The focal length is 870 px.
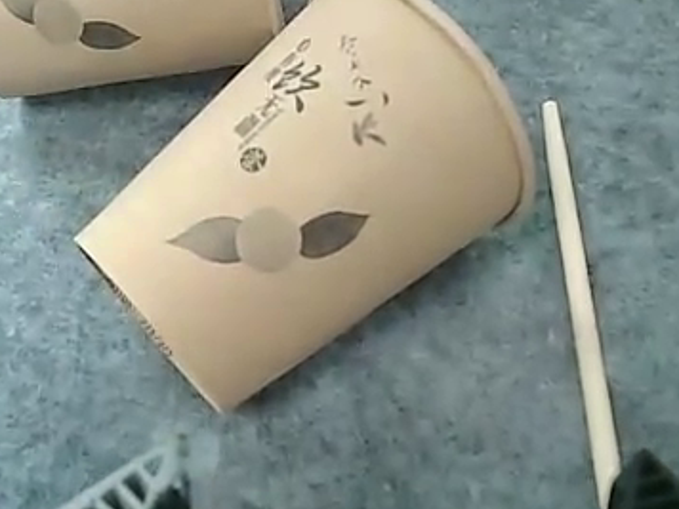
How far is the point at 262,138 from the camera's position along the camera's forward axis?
0.176 meters

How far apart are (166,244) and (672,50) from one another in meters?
0.166

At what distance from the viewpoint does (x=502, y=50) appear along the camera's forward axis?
0.261m

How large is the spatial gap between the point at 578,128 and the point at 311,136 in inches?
3.99

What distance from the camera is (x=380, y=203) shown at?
0.585 feet

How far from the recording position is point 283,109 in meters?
0.176

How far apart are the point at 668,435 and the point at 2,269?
16.8 cm

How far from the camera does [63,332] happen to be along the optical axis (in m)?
0.213

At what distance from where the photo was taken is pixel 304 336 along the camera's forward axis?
7.40 inches

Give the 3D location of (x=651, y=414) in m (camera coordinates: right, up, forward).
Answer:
(0.073, -0.038, 0.209)

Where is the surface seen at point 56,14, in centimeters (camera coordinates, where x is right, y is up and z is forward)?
(-6.8, 5.7, 20.7)

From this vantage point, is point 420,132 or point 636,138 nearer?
point 420,132

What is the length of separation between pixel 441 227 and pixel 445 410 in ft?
0.154

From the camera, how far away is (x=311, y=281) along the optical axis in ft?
0.593

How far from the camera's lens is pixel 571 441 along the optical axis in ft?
0.673

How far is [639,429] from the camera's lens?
0.681ft

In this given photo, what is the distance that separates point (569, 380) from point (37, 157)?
5.90 inches

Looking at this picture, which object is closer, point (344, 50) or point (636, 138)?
point (344, 50)

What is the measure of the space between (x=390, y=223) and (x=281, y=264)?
24 mm

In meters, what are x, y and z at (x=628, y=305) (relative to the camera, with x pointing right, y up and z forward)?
(0.071, -0.013, 0.222)
